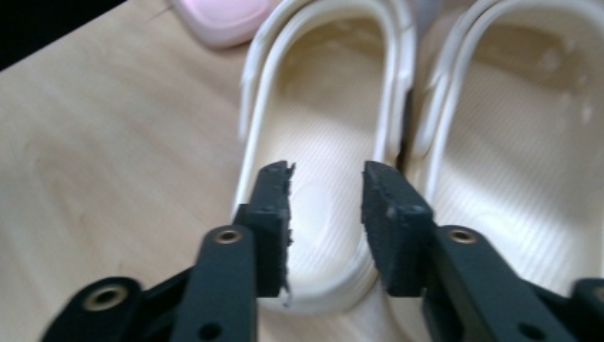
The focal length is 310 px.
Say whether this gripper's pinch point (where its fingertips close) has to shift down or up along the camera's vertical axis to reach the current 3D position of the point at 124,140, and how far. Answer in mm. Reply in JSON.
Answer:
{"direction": "up", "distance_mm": 33}

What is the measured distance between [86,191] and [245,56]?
0.190 metres

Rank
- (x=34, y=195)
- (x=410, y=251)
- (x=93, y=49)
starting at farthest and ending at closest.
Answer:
(x=93, y=49), (x=34, y=195), (x=410, y=251)

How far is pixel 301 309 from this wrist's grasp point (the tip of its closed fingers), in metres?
0.101

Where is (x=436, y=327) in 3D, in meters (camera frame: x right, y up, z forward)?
(0.029, -0.034, 0.067)

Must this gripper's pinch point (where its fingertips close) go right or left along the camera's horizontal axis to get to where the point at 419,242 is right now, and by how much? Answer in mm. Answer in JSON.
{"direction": "right", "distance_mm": 20}

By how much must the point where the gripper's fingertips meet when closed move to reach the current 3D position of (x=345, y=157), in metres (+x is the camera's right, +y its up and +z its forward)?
(0.024, 0.016, 0.117)

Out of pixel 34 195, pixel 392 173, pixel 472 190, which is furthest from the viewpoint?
pixel 34 195

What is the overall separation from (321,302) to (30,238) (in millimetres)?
219

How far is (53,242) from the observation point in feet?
0.733

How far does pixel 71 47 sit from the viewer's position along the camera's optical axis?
0.365 metres

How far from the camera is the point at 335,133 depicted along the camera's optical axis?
23.8 cm

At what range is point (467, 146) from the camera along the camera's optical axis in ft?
0.697

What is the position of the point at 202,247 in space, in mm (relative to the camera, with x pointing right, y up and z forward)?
(-21, -17, 67)

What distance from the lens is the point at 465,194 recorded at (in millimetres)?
203

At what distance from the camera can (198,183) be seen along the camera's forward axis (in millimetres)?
237

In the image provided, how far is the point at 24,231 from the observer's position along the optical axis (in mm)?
232

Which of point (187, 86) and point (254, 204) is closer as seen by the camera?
point (254, 204)

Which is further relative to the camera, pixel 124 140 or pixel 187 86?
pixel 187 86

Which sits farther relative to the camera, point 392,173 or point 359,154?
point 359,154

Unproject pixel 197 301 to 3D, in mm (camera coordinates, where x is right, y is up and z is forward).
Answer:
(-18, -22, 53)

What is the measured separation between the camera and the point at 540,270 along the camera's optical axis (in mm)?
176

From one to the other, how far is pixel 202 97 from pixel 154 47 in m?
0.115

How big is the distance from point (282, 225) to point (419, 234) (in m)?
0.033

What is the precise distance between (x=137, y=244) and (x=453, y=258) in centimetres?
21.3

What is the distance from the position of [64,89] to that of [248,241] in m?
0.361

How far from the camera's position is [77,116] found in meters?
0.297
